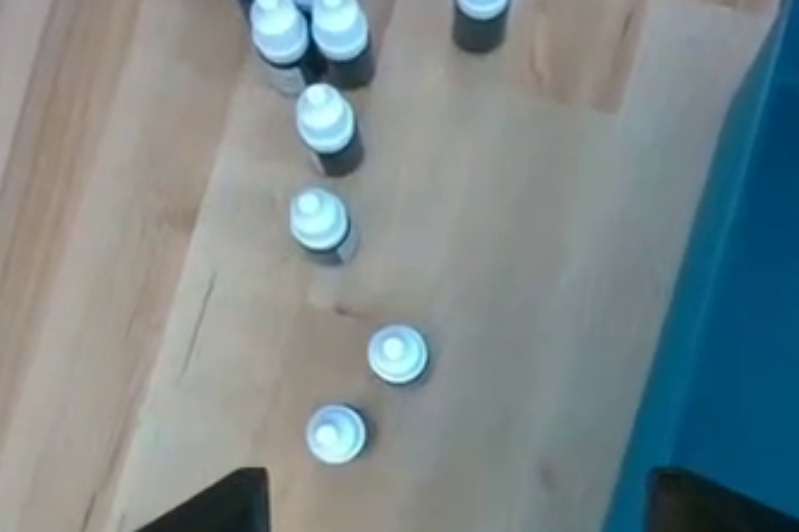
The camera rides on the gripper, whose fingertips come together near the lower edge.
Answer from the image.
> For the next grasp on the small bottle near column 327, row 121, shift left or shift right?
left
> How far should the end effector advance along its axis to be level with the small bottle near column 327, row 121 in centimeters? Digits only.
15.5
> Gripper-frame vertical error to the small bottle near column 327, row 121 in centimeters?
up: 4.6
